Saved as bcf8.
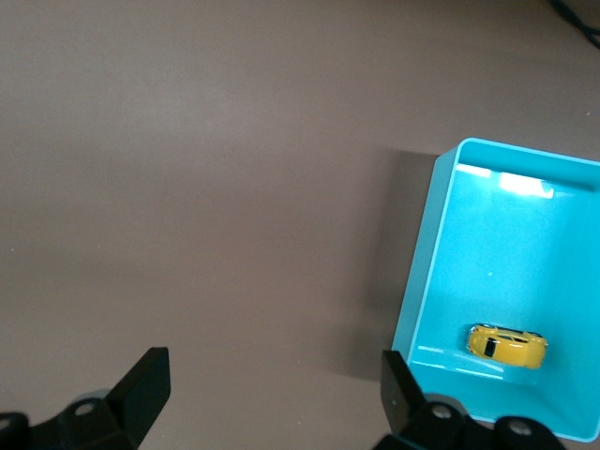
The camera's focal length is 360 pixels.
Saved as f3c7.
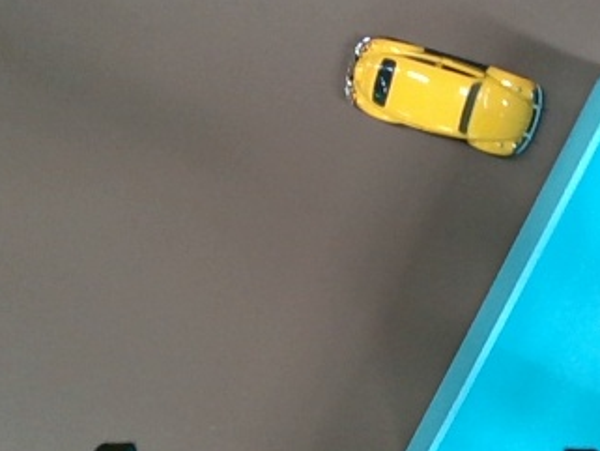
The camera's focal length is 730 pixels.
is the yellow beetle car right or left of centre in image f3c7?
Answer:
Right
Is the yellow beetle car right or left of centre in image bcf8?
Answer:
Right
